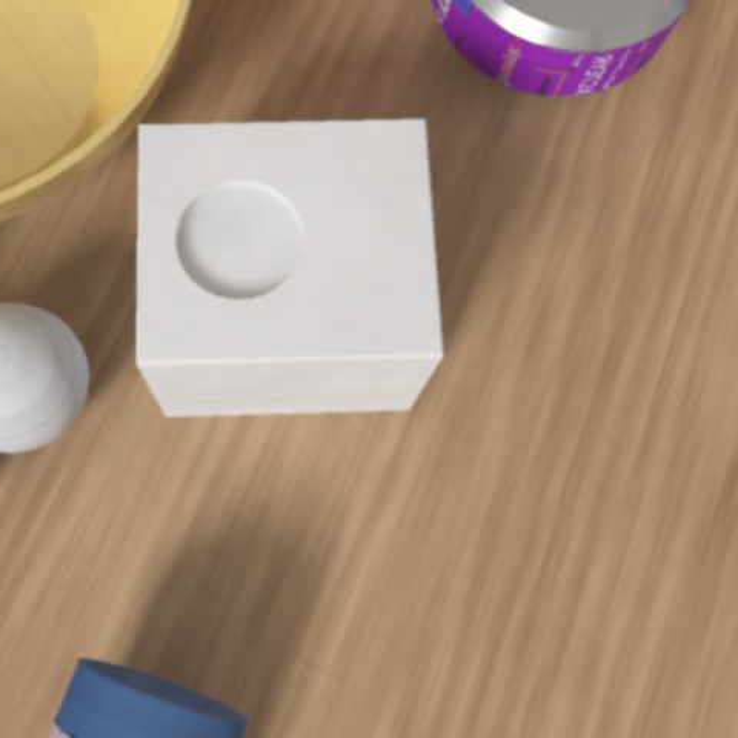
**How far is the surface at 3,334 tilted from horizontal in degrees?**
21°

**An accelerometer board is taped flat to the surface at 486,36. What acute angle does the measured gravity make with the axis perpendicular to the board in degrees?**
90°

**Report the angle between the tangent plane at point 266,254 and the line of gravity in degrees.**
90°

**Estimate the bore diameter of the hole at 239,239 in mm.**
32 mm

